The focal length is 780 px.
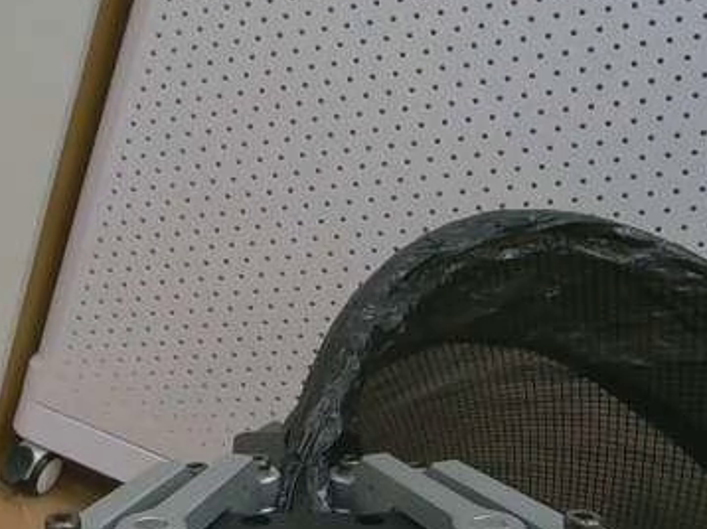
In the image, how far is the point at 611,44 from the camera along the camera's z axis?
631 mm

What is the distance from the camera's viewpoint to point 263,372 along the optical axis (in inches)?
28.01

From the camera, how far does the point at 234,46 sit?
0.657 m

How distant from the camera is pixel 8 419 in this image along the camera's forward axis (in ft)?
2.473

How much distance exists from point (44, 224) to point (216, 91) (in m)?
0.203

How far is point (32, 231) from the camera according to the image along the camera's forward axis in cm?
69.3

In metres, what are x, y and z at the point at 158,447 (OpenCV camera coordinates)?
(-0.190, 0.179, 0.740)

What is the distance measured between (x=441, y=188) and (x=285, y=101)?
0.496 ft

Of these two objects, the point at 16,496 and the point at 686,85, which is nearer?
the point at 686,85

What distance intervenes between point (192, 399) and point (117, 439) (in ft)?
0.302

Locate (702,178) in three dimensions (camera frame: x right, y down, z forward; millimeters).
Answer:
(270, -67, 645)

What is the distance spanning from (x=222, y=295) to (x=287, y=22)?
24.5 cm

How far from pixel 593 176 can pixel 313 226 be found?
0.759 ft

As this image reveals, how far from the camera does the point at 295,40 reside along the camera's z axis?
0.652 metres

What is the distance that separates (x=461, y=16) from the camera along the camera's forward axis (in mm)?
637

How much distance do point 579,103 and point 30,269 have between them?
502mm

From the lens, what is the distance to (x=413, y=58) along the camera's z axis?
646mm

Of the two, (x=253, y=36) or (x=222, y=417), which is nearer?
(x=253, y=36)

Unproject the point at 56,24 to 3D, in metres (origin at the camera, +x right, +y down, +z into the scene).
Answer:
(-0.259, -0.210, 0.651)

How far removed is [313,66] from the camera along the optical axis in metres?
0.655
